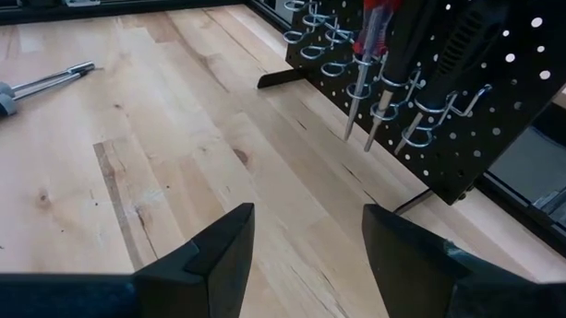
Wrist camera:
Along the camera's viewing axis, the surface at x=381, y=202 is 12.5 inches out.
Along the camera's viewing axis, the surface at x=330, y=297 is 9.5 inches out.
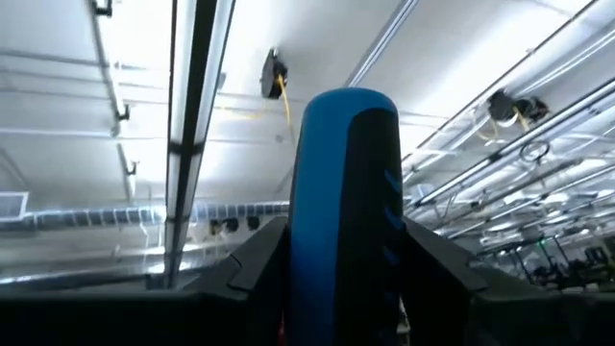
Along the camera's viewing axis, the surface at x=292, y=97 is 117.1 inches out.
Along the camera's viewing axis, the surface at x=448, y=61 is 116.2 inches out.
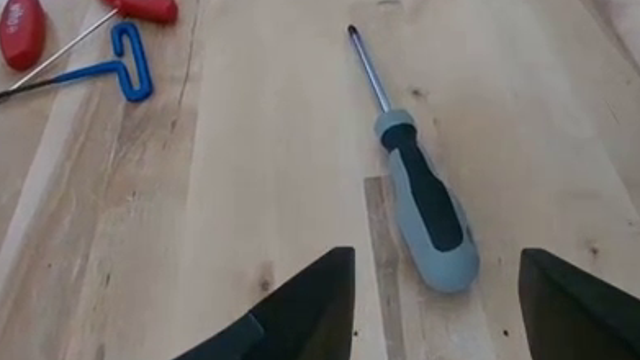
Along the camera's viewing axis, the surface at x=166, y=148 is 12.0 inches out.
Along the camera's viewing axis, the surface at x=627, y=174 is 10.0 inches out.
